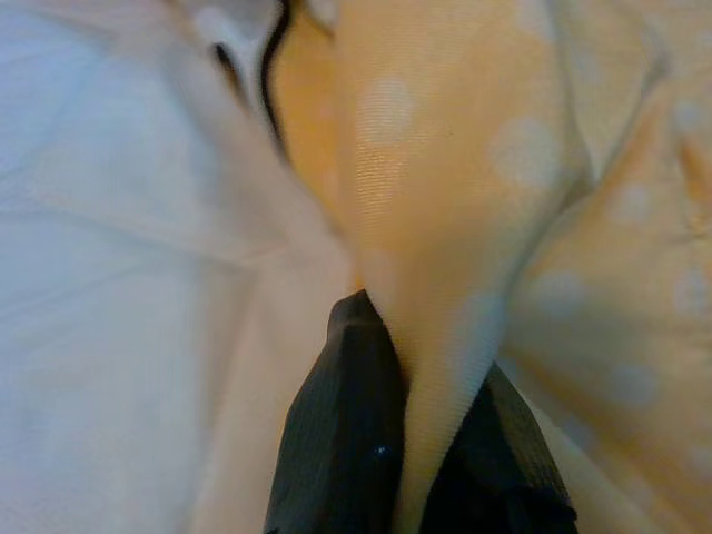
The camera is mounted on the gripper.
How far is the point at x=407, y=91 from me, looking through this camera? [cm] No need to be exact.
Approximately 7 cm.
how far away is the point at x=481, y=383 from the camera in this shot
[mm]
Estimated at 63 mm.
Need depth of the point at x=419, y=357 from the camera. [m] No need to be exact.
I'd estimate 0.06 m.
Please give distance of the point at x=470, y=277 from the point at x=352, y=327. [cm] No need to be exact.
Somewhere around 2 cm.
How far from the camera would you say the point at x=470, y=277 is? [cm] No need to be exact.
Estimated at 6 cm.
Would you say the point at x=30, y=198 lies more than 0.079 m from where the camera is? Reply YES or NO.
YES
